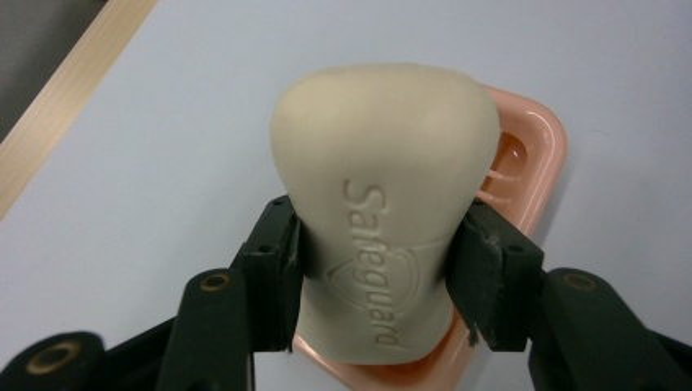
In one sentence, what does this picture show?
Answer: A black two-fingered gripper holds a cream-coloured bar of soap above a peach-pink dish on a pale surface.
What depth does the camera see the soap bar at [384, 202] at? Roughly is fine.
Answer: About 8cm
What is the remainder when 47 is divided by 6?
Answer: 5
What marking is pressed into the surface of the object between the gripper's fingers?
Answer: The word "Safeguard" with a curved emblem
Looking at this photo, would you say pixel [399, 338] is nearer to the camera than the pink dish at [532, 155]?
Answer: Yes
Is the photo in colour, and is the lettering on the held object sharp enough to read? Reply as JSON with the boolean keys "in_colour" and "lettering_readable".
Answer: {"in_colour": true, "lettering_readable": true}
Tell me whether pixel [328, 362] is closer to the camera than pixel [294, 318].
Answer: No
